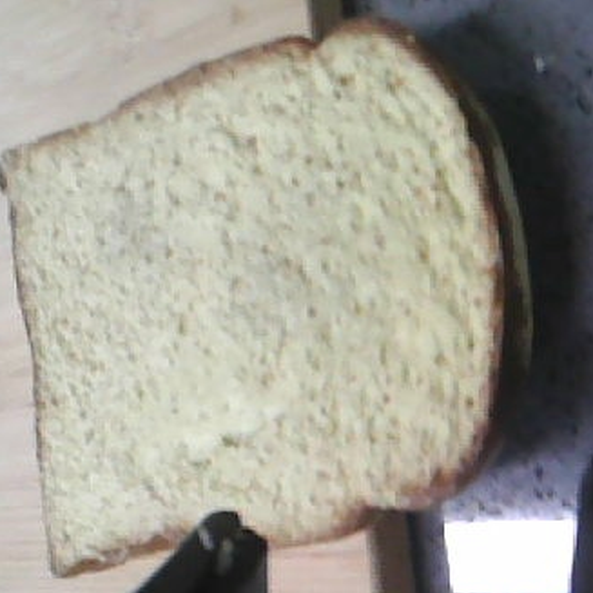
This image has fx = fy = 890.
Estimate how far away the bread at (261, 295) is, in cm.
20.3
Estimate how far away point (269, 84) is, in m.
0.20
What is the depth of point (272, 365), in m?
0.20
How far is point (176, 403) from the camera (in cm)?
21.7
